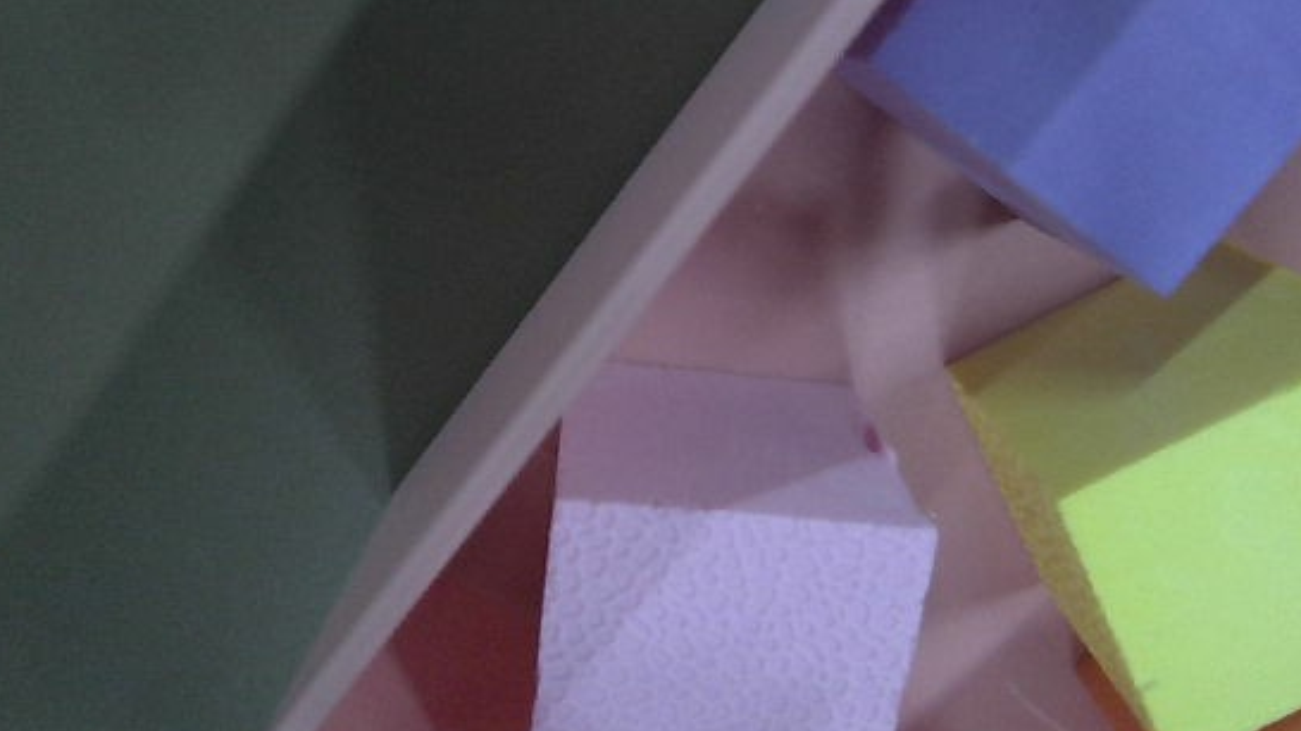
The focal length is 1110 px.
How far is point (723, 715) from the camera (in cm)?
19.1
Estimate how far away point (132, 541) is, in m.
0.232
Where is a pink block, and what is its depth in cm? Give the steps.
Position in the image: (739, 558)
Edge pixels: (547, 592), (915, 628)
Size in the image = sqrt((915 - 547)^2 + (628 - 592)^2) = 370 px
Actual size ≈ 6.2 cm
Distance = focal length * actual size / size in the image = 1110 * 6.2 / 370 = 18.6 cm
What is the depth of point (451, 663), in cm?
24.7
